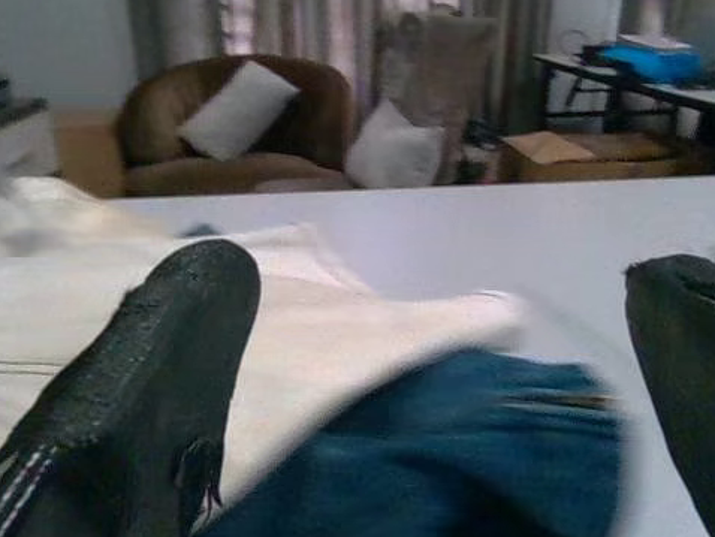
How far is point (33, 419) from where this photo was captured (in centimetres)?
6.3

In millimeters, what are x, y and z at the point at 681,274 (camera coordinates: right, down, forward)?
(46, 1, 84)

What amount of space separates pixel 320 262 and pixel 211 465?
14.94 inches

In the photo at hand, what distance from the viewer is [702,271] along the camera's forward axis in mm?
83

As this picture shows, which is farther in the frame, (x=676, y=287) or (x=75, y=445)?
(x=676, y=287)

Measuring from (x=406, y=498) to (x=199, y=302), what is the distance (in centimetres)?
14.7

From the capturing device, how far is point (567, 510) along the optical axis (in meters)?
0.196

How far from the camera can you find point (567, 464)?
201 mm

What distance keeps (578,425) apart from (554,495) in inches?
1.00

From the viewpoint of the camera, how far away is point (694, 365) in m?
0.079

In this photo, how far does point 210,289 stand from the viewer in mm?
81

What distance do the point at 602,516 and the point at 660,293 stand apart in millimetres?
136

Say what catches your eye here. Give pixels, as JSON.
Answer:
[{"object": "jeans", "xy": [479, 474]}]

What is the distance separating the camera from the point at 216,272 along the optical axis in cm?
8.4

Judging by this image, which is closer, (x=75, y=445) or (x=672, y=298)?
(x=75, y=445)

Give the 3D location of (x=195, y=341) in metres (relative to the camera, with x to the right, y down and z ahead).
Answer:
(-0.020, 0.009, 0.076)

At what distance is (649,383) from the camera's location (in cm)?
9.5
